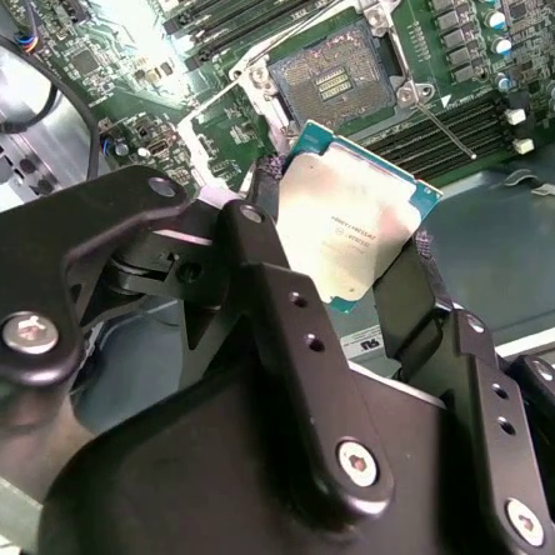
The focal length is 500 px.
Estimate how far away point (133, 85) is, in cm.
28.6
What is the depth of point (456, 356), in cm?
10.7
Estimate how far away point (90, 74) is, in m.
0.282
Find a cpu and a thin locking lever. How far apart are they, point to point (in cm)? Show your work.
Cpu: pixel (349, 220), depth ≈ 14.5 cm
Thin locking lever: pixel (446, 130), depth ≈ 29.7 cm
Gap in the image plane ≈ 9.9 cm
Depth gap = 29.7 − 14.5 = 15.2 cm
Total distance = √(gap in the image plane² + depth gap²) = √(9.9² + 15.2²) = 18.1 cm
